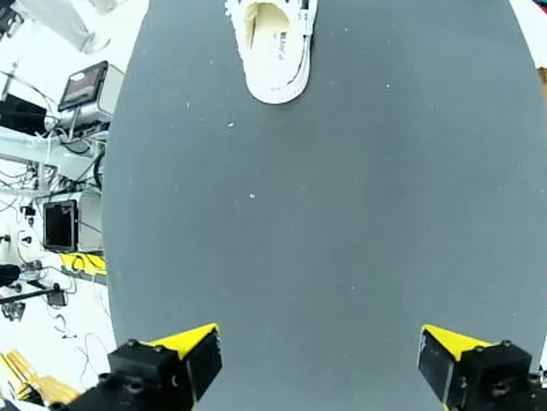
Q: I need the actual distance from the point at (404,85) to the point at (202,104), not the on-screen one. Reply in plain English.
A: ~27 cm
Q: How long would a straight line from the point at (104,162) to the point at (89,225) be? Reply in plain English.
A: The distance is about 74 cm.
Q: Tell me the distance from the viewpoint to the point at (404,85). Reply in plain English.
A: 32 cm or so.
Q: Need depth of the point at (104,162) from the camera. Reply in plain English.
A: Around 39 cm.
